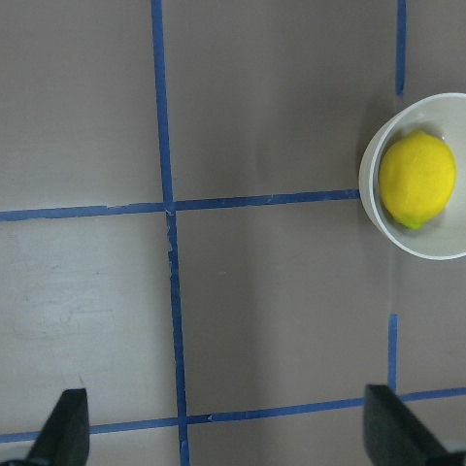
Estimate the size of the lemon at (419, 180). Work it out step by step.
Real span ≈ 7.6 cm
Edge pixels: (392, 144), (441, 210)
Span in pixels = sqrt((441 - 392)^2 + (210 - 144)^2) = 82 px
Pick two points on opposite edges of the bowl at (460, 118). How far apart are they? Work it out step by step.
Real span ≈ 14.5 cm
Edge pixels: (427, 97), (427, 258)
Span in pixels = 258 - 97 = 161 px
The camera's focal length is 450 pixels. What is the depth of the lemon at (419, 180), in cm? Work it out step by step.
Distance = focal length * real span / span in pixels = 450 * 7.6 / 82 = 41.7 cm
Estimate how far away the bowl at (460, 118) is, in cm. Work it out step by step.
Distance = focal length * real span / span in pixels = 450 * 14.5 / 161 = 40.5 cm
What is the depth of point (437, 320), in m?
0.51
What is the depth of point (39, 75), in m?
0.42
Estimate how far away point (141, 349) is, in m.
0.48
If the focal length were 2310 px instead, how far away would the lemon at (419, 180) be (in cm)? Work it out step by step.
Distance = focal length * real span / span in pixels = 2310 * 7.6 / 82 = 214.1 cm
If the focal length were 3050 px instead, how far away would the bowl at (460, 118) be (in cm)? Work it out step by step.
Distance = focal length * real span / span in pixels = 3050 * 14.5 / 161 = 274.7 cm
